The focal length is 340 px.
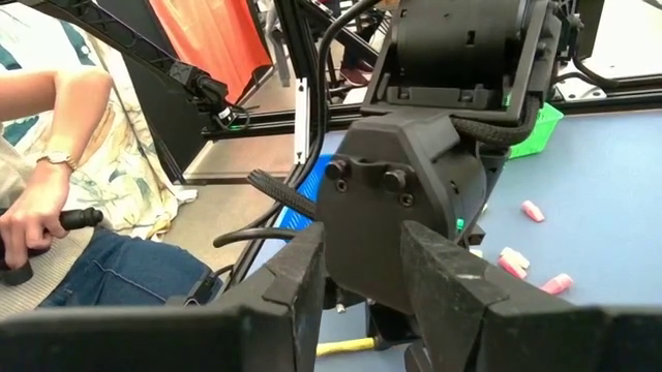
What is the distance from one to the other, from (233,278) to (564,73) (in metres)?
0.565

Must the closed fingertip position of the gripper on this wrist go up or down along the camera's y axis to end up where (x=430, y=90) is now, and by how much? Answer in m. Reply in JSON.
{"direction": "up", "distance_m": 0.063}

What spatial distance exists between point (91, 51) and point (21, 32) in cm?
27.1

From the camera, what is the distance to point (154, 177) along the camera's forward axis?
6.575ft

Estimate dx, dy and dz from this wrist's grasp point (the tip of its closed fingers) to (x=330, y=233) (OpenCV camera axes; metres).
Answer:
(-0.011, 0.002, 0.032)

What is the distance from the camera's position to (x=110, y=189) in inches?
69.85

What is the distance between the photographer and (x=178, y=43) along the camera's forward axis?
8.200 feet

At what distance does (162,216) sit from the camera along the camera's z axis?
1.984m

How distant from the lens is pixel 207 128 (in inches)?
28.51

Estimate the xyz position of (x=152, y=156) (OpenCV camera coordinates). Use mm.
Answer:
(-1044, -163, 1961)

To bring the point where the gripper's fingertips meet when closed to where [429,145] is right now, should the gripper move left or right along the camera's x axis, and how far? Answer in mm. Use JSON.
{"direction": "right", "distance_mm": 26}

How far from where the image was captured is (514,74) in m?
0.152

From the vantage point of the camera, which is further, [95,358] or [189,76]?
[189,76]

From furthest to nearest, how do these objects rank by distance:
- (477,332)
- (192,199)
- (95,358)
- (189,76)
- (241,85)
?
(241,85), (192,199), (189,76), (477,332), (95,358)

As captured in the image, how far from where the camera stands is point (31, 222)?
0.446m

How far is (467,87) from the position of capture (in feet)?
0.542

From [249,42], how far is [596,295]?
3699 millimetres

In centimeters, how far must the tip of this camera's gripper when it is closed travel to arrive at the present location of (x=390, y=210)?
1.9

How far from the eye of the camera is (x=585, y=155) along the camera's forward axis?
0.426 metres

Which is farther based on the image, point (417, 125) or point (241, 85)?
point (241, 85)

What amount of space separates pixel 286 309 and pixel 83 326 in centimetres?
3.2

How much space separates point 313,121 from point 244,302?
1.913 feet

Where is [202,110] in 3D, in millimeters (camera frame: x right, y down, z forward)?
(-267, -154, 695)

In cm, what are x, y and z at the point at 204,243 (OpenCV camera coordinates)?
(-66.5, 30.9, 176.3)

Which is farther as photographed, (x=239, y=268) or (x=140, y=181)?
(x=140, y=181)

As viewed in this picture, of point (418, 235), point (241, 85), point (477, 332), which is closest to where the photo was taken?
point (477, 332)

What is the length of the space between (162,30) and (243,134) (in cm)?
216.3
